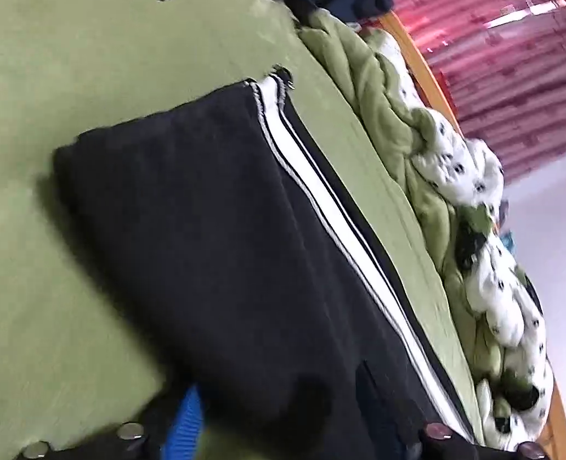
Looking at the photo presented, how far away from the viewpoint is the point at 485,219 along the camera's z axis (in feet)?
2.686

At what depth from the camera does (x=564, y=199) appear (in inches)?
82.47

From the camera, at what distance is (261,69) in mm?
318

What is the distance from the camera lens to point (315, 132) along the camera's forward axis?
14.49 inches

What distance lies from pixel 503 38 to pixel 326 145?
2438 mm

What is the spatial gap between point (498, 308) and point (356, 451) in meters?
0.858

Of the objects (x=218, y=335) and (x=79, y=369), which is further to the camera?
(x=218, y=335)

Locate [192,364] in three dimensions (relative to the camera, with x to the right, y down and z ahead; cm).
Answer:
(-2.8, 4.1, 9.5)

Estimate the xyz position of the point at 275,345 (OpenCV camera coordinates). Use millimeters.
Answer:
(-3, 40, 114)

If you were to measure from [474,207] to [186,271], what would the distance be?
36.31 inches

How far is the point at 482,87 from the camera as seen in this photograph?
2011mm

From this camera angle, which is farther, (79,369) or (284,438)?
(284,438)

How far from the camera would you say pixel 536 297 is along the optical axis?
0.857 meters

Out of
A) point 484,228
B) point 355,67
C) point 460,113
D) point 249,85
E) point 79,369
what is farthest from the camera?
point 460,113

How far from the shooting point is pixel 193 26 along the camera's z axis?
0.229 m

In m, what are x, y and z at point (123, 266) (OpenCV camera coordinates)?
(-0.045, 0.009, 0.088)

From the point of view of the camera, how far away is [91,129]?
0.098 metres

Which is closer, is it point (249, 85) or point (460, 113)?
point (249, 85)

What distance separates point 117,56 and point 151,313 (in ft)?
0.403

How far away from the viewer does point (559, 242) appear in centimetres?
185.3

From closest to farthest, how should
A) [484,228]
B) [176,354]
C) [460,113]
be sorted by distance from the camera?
1. [176,354]
2. [484,228]
3. [460,113]

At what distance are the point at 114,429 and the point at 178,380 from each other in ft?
0.092

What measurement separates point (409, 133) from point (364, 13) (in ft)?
1.394
